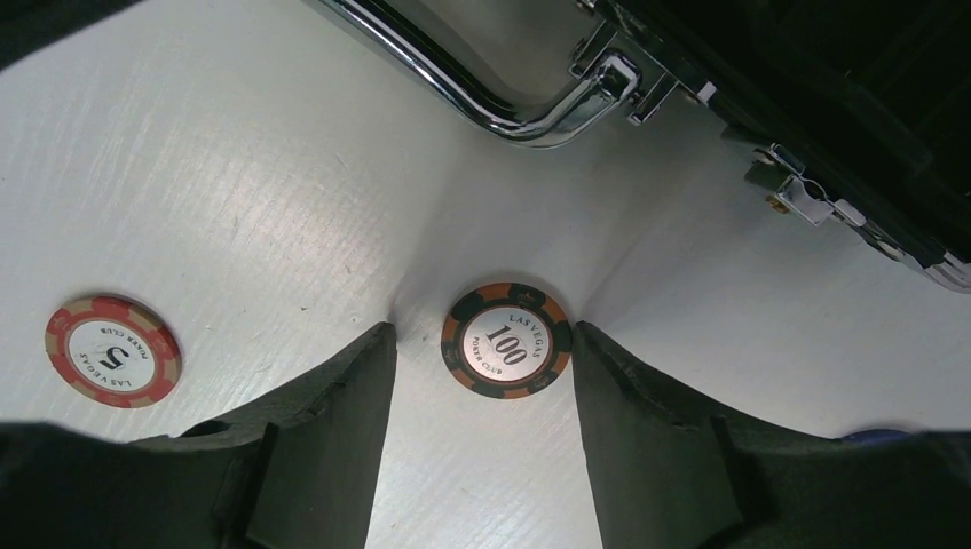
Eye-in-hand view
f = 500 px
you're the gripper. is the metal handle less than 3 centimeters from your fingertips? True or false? false
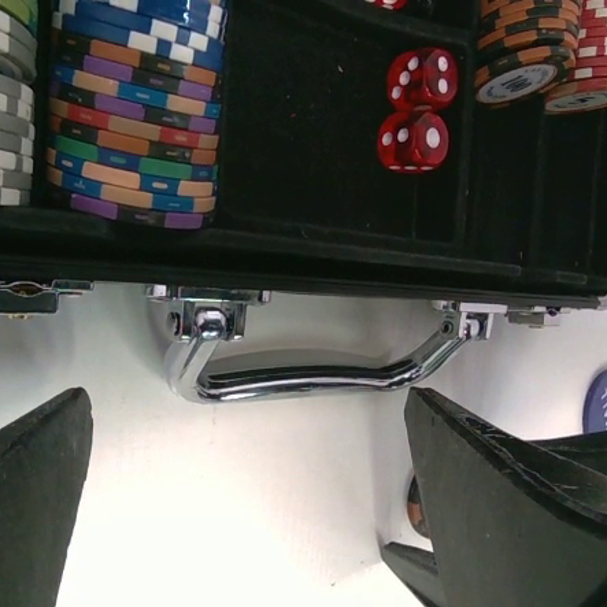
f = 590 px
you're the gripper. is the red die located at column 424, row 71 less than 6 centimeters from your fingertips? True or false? false
